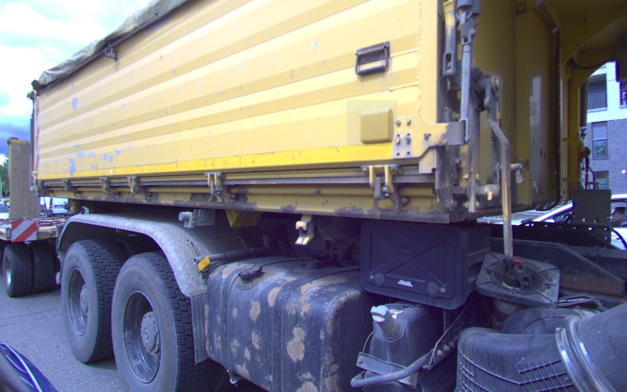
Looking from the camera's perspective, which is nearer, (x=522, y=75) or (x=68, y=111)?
(x=522, y=75)

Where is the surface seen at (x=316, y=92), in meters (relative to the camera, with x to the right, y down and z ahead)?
(0.02, -0.48, 1.75)

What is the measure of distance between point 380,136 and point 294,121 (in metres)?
0.47

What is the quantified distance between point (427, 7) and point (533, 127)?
0.50 meters

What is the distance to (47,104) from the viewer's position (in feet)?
12.4

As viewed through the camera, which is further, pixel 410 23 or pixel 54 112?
pixel 54 112

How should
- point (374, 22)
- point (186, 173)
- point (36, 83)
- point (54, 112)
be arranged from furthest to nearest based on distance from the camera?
point (36, 83), point (54, 112), point (186, 173), point (374, 22)

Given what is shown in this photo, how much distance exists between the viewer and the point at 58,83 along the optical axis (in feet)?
11.3

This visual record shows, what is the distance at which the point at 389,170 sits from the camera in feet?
4.24

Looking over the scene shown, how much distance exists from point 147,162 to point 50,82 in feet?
7.35

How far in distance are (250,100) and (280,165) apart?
56 centimetres

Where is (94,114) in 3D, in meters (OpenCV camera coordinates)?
(-1.63, -0.59, 2.81)

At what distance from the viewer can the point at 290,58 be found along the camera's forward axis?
1464 millimetres

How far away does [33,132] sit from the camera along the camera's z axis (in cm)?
411

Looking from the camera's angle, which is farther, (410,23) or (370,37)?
(370,37)

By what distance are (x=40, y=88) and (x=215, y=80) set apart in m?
3.49

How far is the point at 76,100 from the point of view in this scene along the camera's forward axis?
3091 mm

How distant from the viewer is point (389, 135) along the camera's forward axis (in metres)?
1.56

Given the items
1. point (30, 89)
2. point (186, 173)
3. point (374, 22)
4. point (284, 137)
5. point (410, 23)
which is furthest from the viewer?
point (30, 89)

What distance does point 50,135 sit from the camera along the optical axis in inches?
144

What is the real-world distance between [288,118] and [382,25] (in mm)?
519

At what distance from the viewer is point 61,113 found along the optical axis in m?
3.40

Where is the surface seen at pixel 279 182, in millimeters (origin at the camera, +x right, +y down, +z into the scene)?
(-144, -56, 1562)
